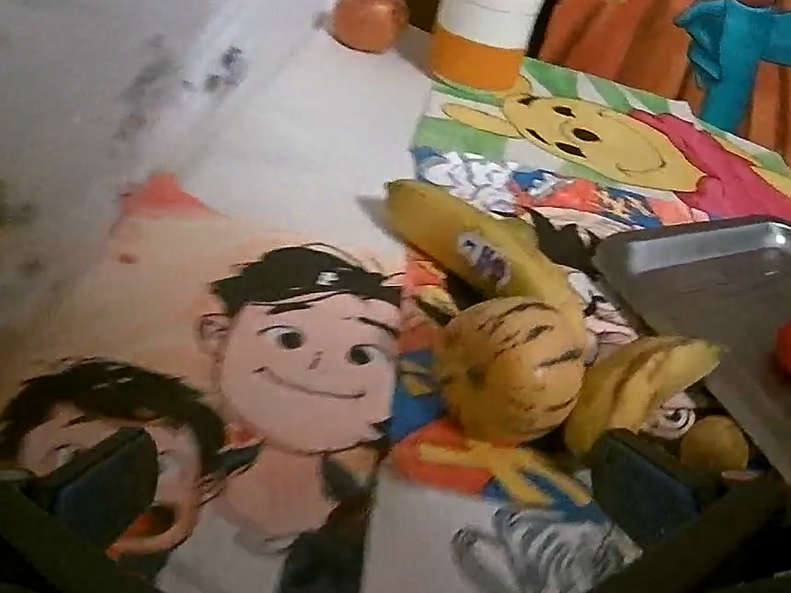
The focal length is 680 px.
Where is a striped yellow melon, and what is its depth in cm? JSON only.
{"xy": [508, 359], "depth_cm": 21.5}
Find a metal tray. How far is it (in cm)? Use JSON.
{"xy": [723, 280], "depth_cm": 37.3}
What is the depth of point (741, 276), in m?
0.381
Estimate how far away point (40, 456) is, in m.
0.188
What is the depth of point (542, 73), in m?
0.616
